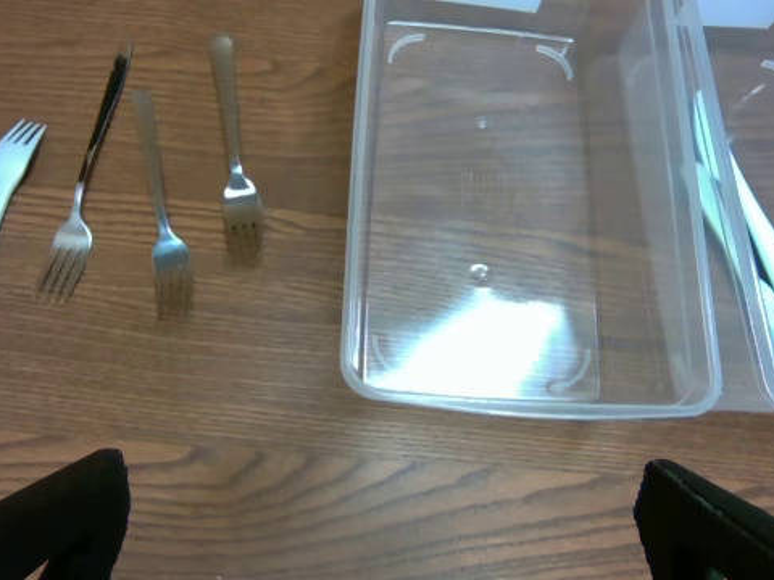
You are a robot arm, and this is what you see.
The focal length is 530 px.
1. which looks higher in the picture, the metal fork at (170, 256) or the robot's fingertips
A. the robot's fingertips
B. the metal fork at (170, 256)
B
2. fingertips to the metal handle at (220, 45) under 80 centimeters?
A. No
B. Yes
B
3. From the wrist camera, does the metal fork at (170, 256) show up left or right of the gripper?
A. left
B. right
A
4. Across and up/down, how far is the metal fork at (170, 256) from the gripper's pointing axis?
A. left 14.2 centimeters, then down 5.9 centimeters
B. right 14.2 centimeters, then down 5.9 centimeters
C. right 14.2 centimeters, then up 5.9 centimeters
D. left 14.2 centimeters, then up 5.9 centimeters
A
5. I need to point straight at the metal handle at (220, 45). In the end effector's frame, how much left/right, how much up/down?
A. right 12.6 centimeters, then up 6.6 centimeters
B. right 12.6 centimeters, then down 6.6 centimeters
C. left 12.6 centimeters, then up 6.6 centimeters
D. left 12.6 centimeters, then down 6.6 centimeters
C
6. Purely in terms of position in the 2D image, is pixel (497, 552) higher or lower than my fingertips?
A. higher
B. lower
B
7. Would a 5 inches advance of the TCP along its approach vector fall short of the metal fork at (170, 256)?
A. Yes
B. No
A
